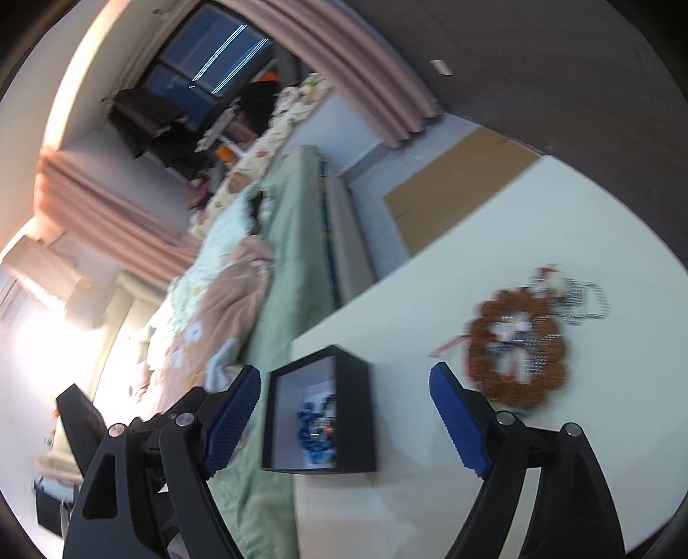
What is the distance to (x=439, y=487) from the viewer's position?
0.516ft

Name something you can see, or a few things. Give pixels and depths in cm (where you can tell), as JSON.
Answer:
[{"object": "box", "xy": [357, 412], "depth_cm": 21.8}, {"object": "brown bead bracelet", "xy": [515, 353]}, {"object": "silver chain", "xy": [588, 300]}]

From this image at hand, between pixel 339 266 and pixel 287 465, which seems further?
pixel 339 266

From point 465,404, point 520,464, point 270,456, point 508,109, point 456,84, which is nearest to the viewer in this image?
point 520,464

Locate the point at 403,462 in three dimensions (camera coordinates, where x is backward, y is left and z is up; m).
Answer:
(-0.191, -0.052, -0.145)

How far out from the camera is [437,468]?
16.8cm

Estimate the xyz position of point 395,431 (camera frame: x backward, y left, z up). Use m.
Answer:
(-0.214, -0.047, -0.124)

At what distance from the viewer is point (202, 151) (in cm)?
183.3

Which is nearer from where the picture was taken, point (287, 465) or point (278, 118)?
point (287, 465)

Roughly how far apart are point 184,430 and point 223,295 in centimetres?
57.4

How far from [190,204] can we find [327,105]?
1.545 meters

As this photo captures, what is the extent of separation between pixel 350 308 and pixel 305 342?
8.7 centimetres

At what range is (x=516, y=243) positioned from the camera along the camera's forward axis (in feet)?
0.693

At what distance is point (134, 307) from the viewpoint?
1.915m

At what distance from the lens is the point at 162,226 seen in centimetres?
169.2

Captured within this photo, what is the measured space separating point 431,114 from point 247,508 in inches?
73.06

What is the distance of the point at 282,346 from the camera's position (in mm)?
428

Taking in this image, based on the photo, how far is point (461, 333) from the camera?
21.8cm
